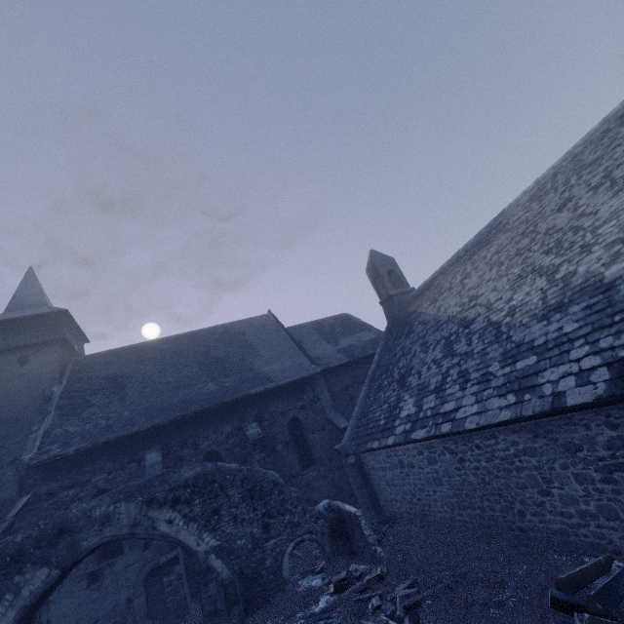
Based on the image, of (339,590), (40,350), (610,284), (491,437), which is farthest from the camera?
(40,350)

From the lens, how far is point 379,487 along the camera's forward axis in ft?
42.0

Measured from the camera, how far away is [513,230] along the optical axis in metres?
11.0

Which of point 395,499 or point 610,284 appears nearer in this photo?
point 610,284

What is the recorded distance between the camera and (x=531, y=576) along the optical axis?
5703 millimetres

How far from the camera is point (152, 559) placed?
1227 centimetres

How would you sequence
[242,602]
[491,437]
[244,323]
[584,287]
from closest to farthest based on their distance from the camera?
1. [584,287]
2. [491,437]
3. [242,602]
4. [244,323]

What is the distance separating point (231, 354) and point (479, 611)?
16066 millimetres

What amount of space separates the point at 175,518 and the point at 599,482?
10670mm

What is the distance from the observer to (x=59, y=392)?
15969 mm

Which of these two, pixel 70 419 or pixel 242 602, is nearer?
pixel 242 602

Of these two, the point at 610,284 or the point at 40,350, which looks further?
the point at 40,350

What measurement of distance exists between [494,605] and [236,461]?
37.0 ft

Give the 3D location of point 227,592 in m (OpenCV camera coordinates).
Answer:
(-2.38, 7.90, 8.80)

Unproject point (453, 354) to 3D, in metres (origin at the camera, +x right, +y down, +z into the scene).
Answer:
(4.67, 1.40, 10.27)

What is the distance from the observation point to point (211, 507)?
9859mm

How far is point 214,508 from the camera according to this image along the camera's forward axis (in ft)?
32.4

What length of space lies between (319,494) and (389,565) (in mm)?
7193

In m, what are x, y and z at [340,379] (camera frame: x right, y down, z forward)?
(1.71, 4.03, 18.58)

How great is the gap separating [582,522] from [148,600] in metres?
14.4

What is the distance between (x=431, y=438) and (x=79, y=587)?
1370 centimetres

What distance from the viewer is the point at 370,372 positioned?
16.8 m

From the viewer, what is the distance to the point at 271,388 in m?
16.3
